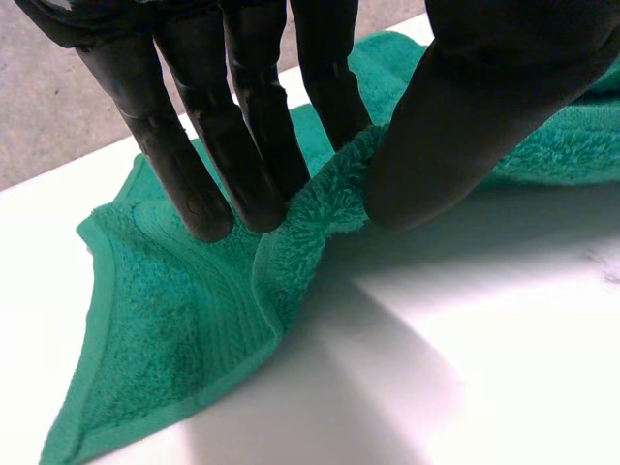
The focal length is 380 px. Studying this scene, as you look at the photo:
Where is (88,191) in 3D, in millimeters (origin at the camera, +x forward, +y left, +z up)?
(500, 294, 59)

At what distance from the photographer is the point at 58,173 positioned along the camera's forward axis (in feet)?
1.86

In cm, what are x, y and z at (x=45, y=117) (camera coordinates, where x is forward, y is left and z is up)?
(57.6, 40.6, 18.1)

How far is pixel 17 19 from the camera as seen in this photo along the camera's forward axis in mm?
522

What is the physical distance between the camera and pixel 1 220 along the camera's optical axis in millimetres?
472

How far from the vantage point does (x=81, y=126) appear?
0.60m

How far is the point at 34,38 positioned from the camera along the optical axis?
0.54 m

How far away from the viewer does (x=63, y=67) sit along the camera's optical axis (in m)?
0.56

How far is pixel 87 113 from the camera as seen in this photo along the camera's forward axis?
60.0 centimetres

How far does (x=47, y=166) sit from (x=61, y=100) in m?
0.11

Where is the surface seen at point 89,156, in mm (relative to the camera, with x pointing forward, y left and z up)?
(597, 350, 126)

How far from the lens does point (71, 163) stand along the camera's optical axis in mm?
592

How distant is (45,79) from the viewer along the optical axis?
1.836ft

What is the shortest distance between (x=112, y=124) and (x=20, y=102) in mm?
122
